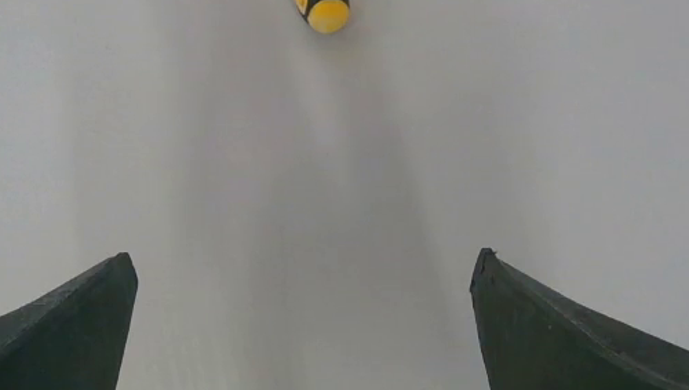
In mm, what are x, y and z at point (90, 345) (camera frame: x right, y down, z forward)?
(-51, 30, 116)

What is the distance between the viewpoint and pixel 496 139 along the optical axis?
230mm

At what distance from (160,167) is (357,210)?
8.8cm

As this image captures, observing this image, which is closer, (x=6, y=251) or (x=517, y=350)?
(x=517, y=350)

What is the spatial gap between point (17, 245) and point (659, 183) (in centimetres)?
25.3

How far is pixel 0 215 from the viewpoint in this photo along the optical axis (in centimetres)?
25.3

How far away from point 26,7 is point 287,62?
15.5cm

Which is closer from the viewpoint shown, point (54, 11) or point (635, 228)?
point (635, 228)

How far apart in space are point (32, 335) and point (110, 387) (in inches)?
1.68

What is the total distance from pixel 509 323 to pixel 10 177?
23.3 centimetres

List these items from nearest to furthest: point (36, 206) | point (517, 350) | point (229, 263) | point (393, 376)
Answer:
point (517, 350) → point (393, 376) → point (229, 263) → point (36, 206)

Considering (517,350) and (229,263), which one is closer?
(517,350)

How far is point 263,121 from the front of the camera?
25.1cm

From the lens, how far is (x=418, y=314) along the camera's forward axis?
208 mm

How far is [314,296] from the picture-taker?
216 millimetres

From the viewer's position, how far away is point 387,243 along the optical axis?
22.1 cm

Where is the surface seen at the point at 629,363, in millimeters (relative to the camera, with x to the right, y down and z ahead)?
(40, 24, 85)

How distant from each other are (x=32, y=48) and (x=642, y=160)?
28.1cm

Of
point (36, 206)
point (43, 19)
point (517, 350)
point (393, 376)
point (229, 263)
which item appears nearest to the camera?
point (517, 350)

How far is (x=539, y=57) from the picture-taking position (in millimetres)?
241

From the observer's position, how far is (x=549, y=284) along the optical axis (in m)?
0.205

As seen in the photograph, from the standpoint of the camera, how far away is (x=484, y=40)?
0.816 feet

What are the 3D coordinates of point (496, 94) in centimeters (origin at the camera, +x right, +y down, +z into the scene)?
(5.9, -3.9, 23.8)
